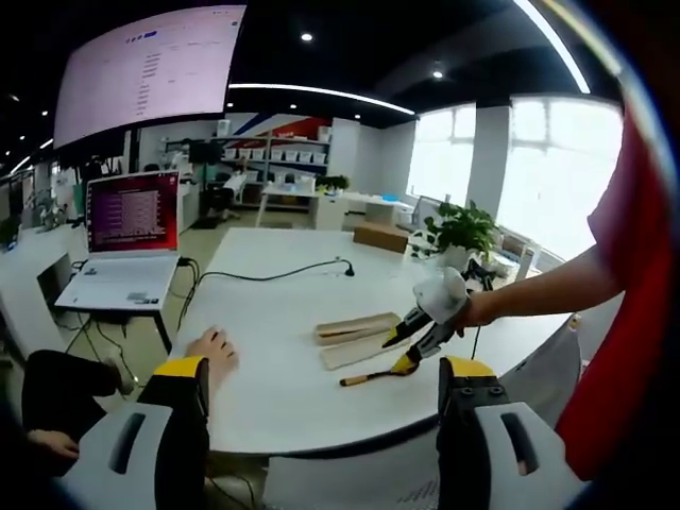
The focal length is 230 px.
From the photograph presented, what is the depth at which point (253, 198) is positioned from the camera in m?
5.022

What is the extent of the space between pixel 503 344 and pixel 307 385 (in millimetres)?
590

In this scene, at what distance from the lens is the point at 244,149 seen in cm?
501.7

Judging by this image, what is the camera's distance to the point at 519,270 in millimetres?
1001

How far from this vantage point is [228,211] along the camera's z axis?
167.06 inches

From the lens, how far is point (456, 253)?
3.434 feet

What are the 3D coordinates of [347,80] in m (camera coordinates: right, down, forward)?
(0.295, -3.505, 3.421)

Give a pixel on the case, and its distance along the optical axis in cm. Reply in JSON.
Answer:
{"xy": [356, 326], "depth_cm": 56.0}

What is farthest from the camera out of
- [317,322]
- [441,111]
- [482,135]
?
[441,111]

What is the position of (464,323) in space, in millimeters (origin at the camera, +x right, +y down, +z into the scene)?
(210, 105, 303)

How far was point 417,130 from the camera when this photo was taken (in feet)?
13.675

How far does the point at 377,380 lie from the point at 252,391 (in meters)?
0.247

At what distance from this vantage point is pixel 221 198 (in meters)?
3.996

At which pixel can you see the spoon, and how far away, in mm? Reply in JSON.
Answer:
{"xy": [370, 377], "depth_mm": 406}

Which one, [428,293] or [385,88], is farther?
[385,88]

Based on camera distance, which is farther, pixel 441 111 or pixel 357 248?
pixel 441 111

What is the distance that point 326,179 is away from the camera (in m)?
3.652

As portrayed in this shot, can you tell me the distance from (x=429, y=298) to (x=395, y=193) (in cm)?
530.0

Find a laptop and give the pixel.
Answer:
(128,239)

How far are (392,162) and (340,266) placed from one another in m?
5.233
